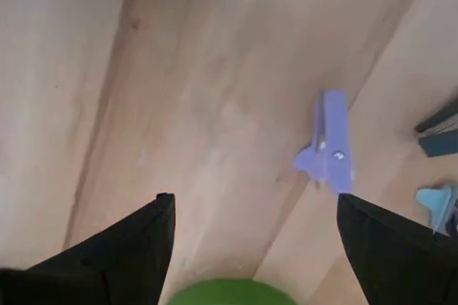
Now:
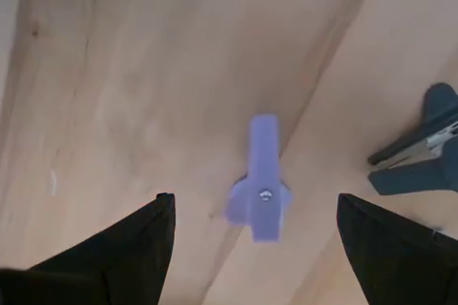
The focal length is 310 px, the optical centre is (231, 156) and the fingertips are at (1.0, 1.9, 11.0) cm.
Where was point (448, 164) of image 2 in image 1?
out of view
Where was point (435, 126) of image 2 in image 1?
out of view
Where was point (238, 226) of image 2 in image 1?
[299, 189]
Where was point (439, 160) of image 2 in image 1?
out of view
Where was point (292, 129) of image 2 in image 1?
[351, 103]
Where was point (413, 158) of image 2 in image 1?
out of view
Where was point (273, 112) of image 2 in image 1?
[337, 88]
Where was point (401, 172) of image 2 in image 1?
[448, 136]
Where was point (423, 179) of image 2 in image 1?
out of view
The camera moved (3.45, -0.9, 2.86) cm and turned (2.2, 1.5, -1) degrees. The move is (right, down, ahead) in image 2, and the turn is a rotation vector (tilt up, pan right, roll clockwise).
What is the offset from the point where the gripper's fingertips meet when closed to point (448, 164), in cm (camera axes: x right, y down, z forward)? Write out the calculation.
In image 1: out of view, so can't triangulate
Depth ≈ 11.2 cm
Right of the camera ≈ 8.0 cm
Down from the camera ≈ 0.3 cm
From the fingertips = (right, down, depth) − fingertips = (8.0, 0.3, 11.2) − (1.0, 1.9, 11.0) = (7.0, -1.6, 0.2) cm
If I closed now, would that point be between the fingertips? no
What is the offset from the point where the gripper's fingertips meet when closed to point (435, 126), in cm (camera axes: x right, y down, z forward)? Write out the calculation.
In image 1: out of view, so can't triangulate
Depth ≈ 14.2 cm
Right of the camera ≈ 9.5 cm
Down from the camera ≈ -1.4 cm
From the fingertips = (right, down, depth) − fingertips = (9.5, -1.4, 14.2) − (1.0, 1.9, 11.0) = (8.5, -3.3, 3.2) cm
If I closed now, would that point be between the fingertips? no
